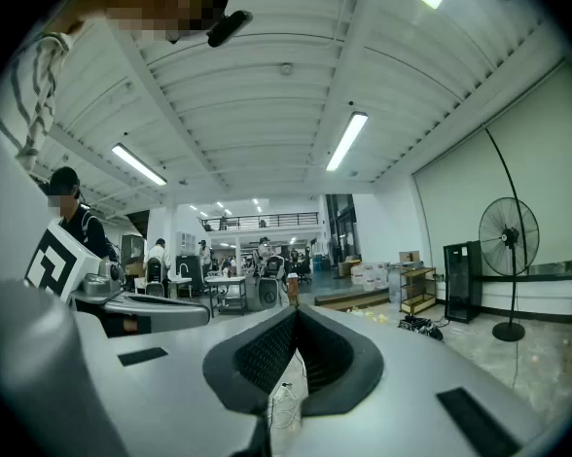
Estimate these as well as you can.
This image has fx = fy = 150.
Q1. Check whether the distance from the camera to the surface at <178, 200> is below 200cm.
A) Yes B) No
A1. B

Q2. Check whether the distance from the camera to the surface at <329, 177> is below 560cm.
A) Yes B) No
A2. A

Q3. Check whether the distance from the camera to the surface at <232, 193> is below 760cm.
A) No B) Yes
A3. B

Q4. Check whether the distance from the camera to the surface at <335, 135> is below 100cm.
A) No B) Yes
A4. A

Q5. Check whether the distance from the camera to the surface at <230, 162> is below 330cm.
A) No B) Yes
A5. B

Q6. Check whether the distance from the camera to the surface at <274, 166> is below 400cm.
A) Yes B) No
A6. A

